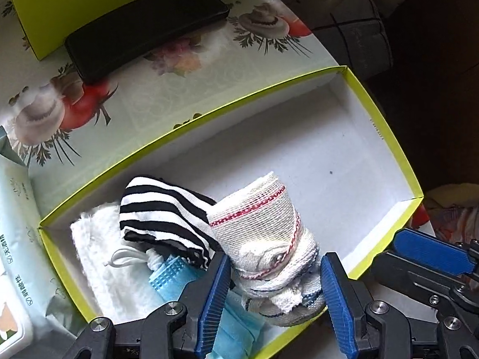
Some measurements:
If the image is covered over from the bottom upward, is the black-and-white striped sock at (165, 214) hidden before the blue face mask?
no

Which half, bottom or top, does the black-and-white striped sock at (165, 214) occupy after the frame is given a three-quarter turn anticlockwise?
top

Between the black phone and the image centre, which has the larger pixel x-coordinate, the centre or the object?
the centre

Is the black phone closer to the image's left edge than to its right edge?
yes

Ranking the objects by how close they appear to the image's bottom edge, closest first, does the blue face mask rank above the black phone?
yes

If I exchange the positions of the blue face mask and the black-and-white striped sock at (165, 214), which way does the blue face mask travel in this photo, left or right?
left

